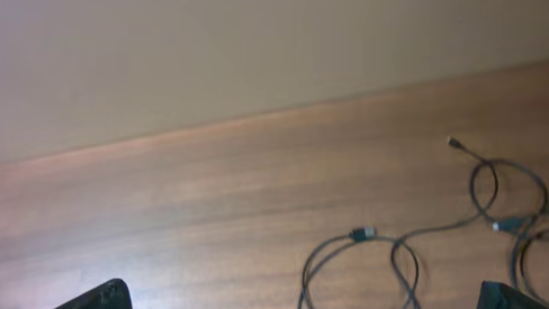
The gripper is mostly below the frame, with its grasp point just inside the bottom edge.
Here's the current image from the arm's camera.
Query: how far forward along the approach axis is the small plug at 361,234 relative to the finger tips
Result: 346 mm.
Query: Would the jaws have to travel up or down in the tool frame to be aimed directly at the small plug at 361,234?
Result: Down.
